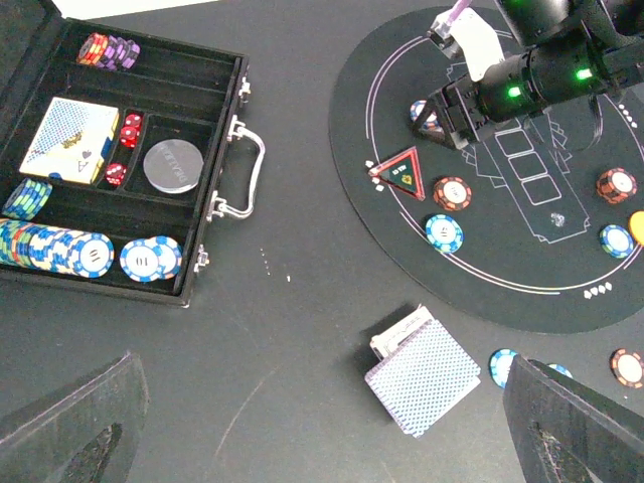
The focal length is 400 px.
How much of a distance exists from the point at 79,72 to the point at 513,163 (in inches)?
20.50

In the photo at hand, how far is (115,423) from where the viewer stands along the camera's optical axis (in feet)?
0.27

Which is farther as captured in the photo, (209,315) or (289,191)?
(289,191)

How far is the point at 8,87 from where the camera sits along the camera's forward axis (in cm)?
38.6

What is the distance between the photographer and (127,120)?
415mm

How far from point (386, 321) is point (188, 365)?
0.20m

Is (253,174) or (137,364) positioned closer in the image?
(137,364)

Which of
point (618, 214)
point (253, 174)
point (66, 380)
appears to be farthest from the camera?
point (618, 214)

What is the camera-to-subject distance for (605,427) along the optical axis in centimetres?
6.5

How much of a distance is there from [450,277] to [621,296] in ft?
0.69

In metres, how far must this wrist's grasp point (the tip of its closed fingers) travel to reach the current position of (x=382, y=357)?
0.29

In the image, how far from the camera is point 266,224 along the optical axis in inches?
16.58

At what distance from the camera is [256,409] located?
0.36 metres

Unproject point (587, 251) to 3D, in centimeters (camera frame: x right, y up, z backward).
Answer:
(31.6, -0.8, -46.8)

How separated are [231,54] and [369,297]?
1.027 feet

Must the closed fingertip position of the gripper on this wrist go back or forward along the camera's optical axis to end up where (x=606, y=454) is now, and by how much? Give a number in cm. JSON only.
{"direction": "back", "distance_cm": 3.3}

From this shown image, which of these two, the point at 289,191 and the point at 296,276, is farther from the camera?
the point at 289,191

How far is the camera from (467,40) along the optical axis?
1.281 feet

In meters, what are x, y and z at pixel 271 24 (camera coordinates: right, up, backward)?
(-0.069, 0.292, -0.522)

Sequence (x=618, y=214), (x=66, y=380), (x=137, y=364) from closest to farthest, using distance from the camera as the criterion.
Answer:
(x=137, y=364), (x=66, y=380), (x=618, y=214)

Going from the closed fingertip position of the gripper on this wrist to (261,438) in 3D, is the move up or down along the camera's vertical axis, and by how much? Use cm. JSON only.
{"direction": "down", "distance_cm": 13.9}

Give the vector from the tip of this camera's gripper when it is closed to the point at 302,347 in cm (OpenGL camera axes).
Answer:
(-2.1, -6.7, -28.6)

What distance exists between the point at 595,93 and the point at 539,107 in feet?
0.15

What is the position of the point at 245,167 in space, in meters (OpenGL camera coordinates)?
(-0.087, 0.085, -0.441)

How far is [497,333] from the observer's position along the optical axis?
1.364 feet

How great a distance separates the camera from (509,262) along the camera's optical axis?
44.6cm

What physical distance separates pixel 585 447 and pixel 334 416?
0.32 m
